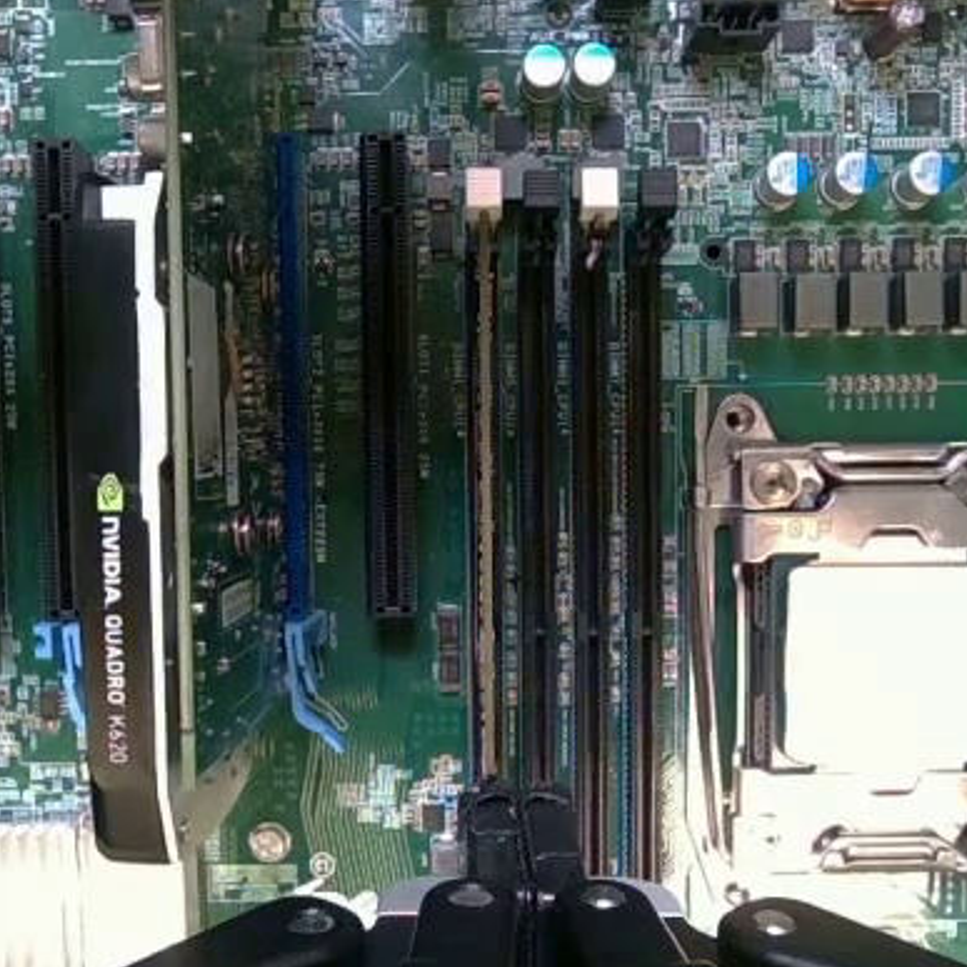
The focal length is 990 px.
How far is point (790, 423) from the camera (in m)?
0.192
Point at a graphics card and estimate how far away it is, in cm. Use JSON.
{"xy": [126, 610], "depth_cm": 12.4}
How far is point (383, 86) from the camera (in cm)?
19.0
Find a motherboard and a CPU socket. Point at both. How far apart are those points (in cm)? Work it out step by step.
Motherboard: at (388, 758), depth ~ 19.7 cm
CPU socket: at (898, 658), depth ~ 18.8 cm
Offset in the image plane ~ 10.0 cm
Depth offset = 19.7 - 18.8 = 0.9 cm
Straight-line distance = sqrt(offset in the image plane**2 + depth offset**2) = sqrt(10.0**2 + 0.9**2) = 10.0 cm
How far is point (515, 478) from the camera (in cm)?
19.3
